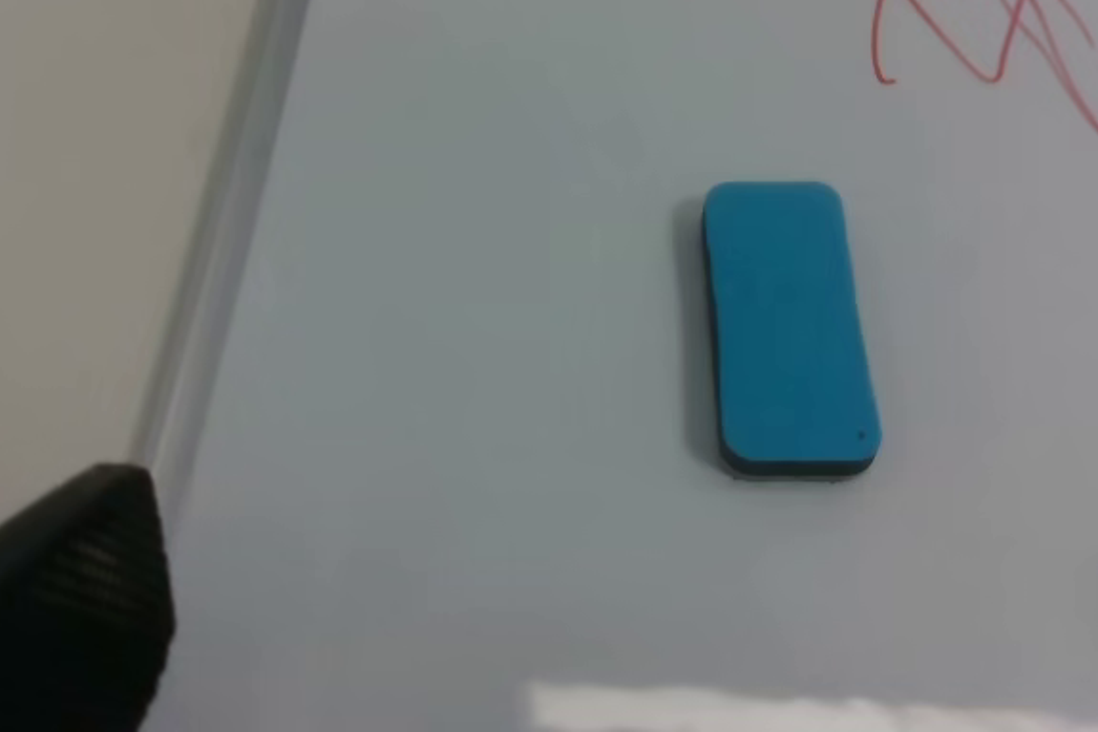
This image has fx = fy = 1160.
Does a 30 millimeters opening suffice to grasp the eraser across its width? True or false?
Answer: false
In terms of distance to the camera, which is greater: the scribble or the eraser?
Answer: the scribble
Based on this photo, what's the distance between the scribble @ (1005, 48) and the eraser @ (789, 327)? A rough figure will do.
Answer: 175 millimeters
